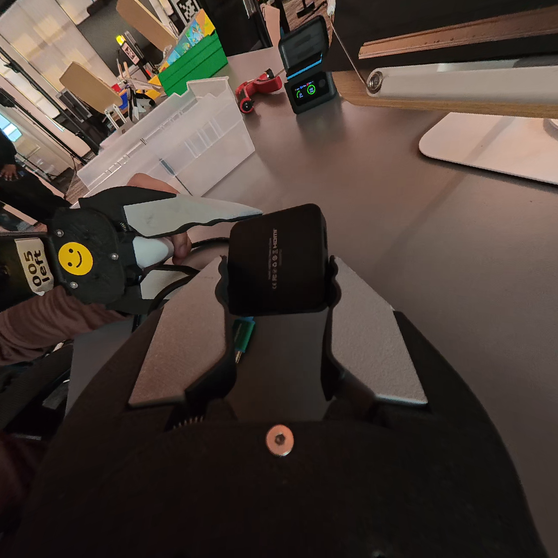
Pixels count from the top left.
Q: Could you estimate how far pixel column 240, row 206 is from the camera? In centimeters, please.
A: 17.9
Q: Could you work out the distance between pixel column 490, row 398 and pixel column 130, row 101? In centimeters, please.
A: 168.8
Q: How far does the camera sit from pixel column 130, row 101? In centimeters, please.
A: 119.6
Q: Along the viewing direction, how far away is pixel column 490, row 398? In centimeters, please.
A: 12.0
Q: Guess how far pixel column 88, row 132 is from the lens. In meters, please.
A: 2.893
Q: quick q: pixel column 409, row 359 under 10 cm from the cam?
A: Yes.
